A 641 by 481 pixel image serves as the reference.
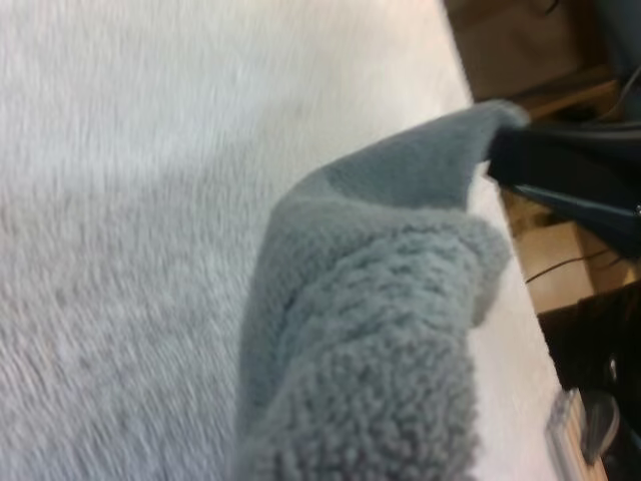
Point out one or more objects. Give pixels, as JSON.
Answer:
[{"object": "towel", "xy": [371, 362]}]

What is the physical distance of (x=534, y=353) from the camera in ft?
1.585

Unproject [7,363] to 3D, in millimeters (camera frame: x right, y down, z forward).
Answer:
(-81, 28, 153)

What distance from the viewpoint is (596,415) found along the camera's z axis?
55.8cm

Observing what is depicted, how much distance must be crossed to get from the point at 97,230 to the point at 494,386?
298 millimetres

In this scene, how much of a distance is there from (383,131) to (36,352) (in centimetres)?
23.3

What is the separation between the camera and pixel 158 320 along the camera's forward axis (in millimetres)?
193

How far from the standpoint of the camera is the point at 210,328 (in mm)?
210

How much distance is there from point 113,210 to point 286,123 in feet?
0.347

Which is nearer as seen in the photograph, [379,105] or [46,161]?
[46,161]

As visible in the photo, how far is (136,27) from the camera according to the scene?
212mm

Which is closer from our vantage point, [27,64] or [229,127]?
[27,64]

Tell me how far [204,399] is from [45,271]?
0.066 metres

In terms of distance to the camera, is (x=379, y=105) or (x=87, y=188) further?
(x=379, y=105)

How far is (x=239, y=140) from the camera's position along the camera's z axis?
0.244m

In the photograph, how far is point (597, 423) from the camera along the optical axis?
550 mm

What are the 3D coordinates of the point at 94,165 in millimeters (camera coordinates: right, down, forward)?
(-73, -26, 187)

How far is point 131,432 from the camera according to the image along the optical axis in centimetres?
17.7
